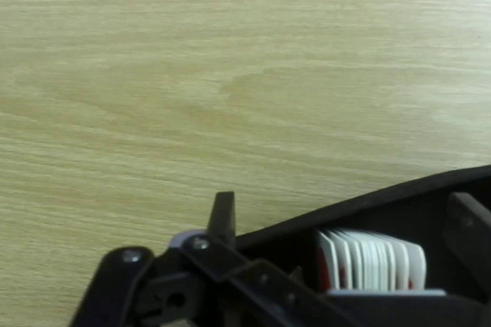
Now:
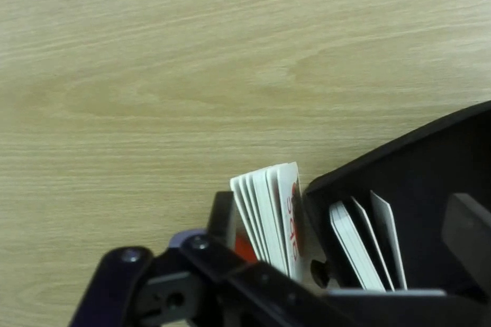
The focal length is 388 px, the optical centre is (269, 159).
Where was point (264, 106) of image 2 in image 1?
[181, 128]
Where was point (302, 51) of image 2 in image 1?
[243, 65]
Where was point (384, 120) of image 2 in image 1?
[335, 173]
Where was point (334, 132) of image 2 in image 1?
[268, 178]
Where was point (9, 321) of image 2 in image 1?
out of view
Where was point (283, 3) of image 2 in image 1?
[229, 2]
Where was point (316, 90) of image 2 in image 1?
[252, 119]
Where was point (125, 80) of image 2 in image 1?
[2, 62]
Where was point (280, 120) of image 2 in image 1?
[198, 151]
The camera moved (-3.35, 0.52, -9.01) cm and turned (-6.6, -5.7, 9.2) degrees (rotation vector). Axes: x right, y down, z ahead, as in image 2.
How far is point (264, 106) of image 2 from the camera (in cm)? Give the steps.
In image 1: (181, 128)
Lens distortion: small
With the camera's turn undone = (181, 128) rotated by (6.6, 5.7, -9.2) degrees = (212, 95)
Disparity in x = 212 - 264 = -52 px
Pixels from centre = 212 - 269 = -57 px
Depth = (focal length · move right - pixels from centre · move ahead) / disparity = (388 · (-3.35) - (-57) · (-9.01)) / (-52) = (-1299.8 - 513.57) / (-52) = -1813.37 / (-52) = 34.9 cm
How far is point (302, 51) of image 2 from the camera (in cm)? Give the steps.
In image 1: (243, 65)
Lens distortion: small
With the camera's turn undone = (243, 65) rotated by (6.6, 5.7, -9.2) degrees = (262, 19)
Disparity in x = 262 - 302 = -40 px
Pixels from centre = 262 - 269 = -7 px
Depth = (focal length · move right - pixels from centre · move ahead) / disparity = (388 · (-3.35) - (-7) · (-9.01)) / (-40) = (-1299.8 - 63.07) / (-40) = -1362.87 / (-40) = 34.1 cm
